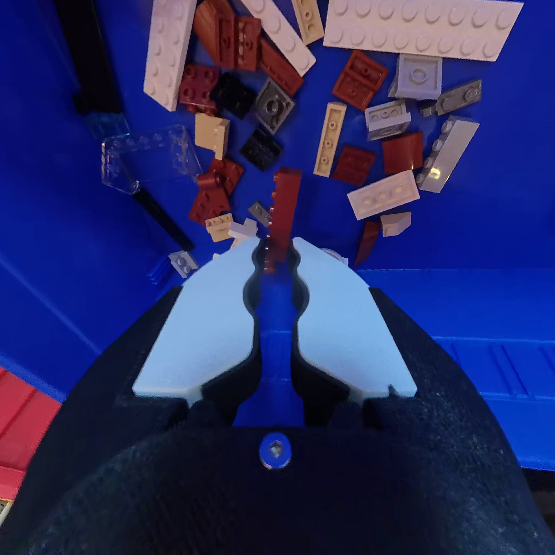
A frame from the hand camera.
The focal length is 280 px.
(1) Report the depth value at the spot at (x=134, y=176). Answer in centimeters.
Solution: 15.4 centimeters
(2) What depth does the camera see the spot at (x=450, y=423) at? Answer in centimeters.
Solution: 6.0 centimeters
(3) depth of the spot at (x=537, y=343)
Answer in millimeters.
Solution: 141 millimeters
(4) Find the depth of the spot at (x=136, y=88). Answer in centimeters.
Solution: 12.3 centimeters
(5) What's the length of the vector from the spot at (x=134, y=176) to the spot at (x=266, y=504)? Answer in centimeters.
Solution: 16.3 centimeters
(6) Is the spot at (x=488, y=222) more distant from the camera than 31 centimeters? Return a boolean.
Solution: false
